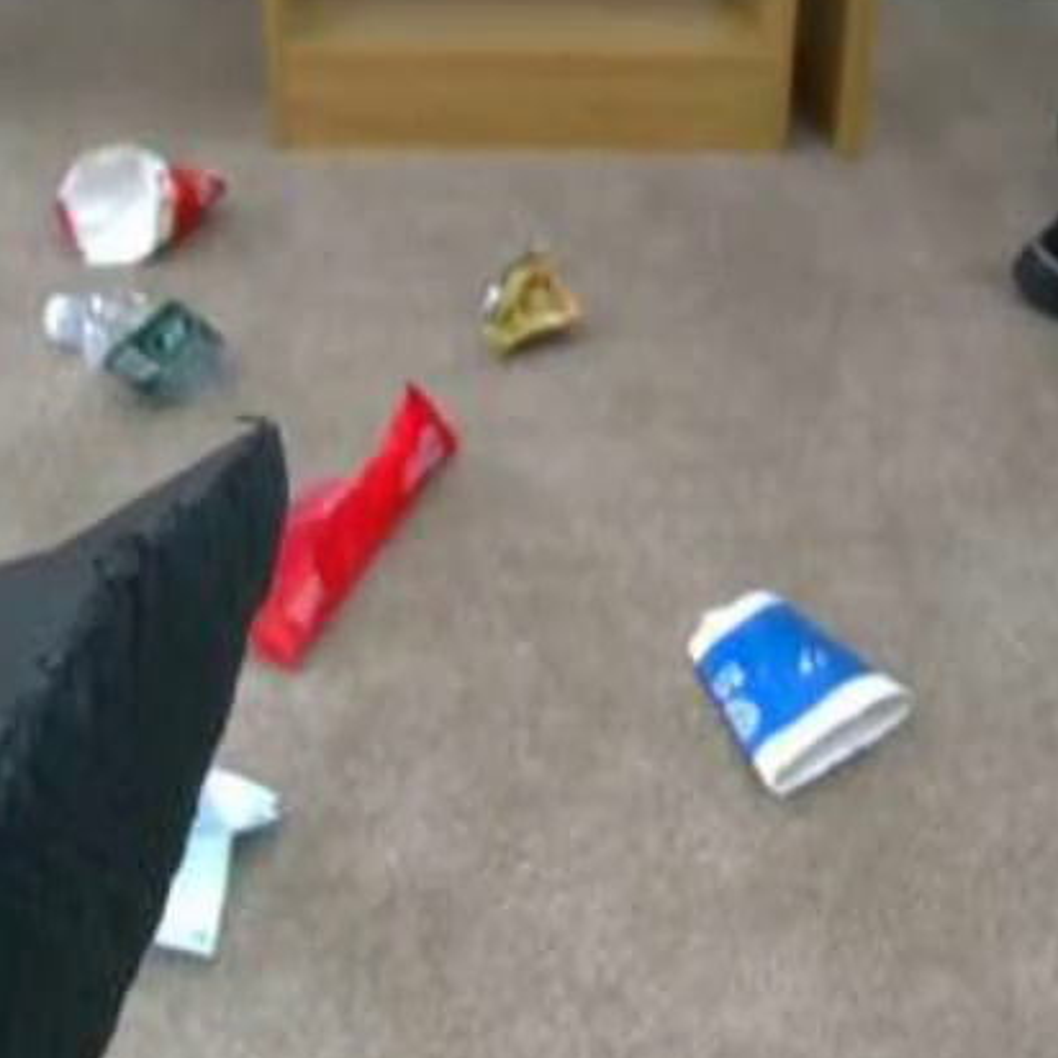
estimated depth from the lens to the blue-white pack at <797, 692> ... 30.2in.
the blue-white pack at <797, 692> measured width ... 3.6in.
